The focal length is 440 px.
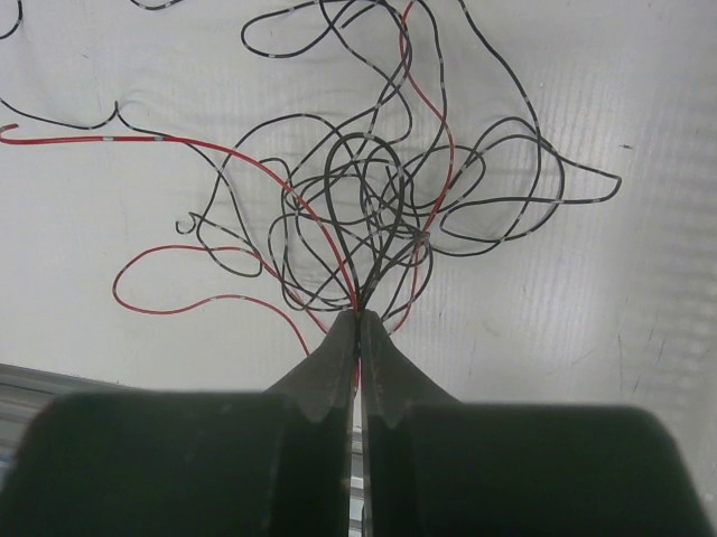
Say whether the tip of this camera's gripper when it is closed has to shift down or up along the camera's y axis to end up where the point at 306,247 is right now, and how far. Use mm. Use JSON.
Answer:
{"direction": "up", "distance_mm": 29}

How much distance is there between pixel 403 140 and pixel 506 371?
144mm

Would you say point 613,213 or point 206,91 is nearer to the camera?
point 613,213

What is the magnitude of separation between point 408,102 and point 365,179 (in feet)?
0.148

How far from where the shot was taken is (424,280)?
0.812 ft

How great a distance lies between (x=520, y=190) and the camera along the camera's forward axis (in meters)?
0.221

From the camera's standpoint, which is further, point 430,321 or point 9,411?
point 9,411

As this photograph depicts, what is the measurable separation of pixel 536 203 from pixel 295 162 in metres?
0.131

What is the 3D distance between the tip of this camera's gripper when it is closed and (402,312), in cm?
11.1

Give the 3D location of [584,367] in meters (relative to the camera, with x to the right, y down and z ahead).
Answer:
(0.123, 0.057, 0.240)

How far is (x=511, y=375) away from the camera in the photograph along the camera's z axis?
25.2 cm

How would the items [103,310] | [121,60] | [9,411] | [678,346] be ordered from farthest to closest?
[9,411] → [103,310] → [121,60] → [678,346]

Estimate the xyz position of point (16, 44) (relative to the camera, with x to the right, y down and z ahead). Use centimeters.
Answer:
(-21.4, -13.6, 26.8)

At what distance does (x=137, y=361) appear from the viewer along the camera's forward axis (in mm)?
323

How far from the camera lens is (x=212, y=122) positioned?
25.2 centimetres

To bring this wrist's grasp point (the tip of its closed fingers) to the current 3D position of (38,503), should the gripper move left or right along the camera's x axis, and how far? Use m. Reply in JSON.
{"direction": "left", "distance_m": 0.020}

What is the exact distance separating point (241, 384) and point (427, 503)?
300 millimetres

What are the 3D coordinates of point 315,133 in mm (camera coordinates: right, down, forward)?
(-25, -72, 239)

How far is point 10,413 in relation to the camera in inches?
14.54

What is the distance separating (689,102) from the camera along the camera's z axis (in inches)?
7.67

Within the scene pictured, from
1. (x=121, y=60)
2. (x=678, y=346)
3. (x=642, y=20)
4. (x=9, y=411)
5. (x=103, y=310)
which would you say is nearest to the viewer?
(x=642, y=20)

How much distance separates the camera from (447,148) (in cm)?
22.4

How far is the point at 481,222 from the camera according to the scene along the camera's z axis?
230mm

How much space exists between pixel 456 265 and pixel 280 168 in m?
0.114

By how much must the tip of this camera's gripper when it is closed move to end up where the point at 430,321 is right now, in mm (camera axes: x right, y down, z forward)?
(41, 15, 105)

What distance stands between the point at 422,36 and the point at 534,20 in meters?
0.051

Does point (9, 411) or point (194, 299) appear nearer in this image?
point (194, 299)
